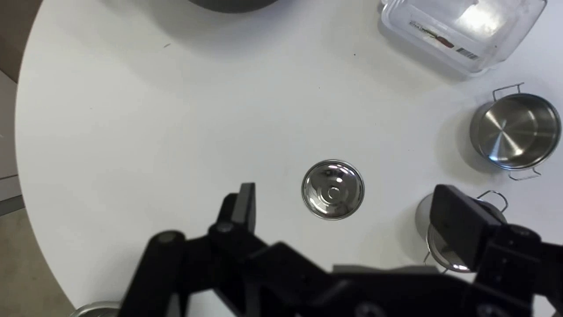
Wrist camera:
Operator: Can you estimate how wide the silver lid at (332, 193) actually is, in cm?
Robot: about 9.5 centimetres
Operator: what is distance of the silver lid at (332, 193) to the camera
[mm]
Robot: about 494 millimetres
